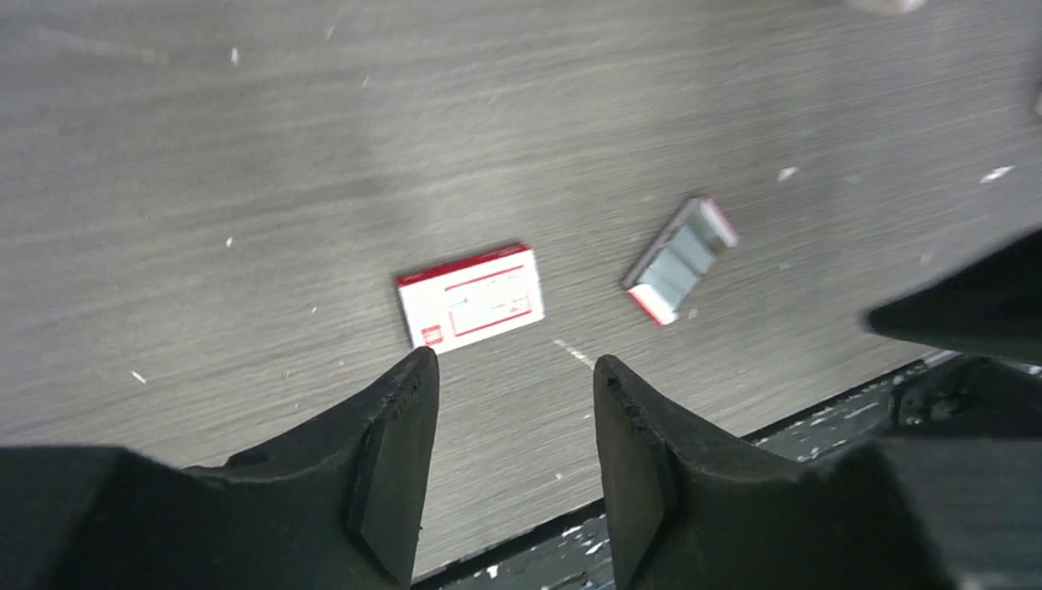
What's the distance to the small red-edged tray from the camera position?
Roughly 30.8 cm.
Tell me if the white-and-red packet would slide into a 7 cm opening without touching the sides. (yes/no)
yes
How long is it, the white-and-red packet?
7.0 cm.
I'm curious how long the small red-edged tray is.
7.2 cm end to end.
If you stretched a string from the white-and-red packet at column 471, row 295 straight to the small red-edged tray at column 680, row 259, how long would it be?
Approximately 12.9 cm.
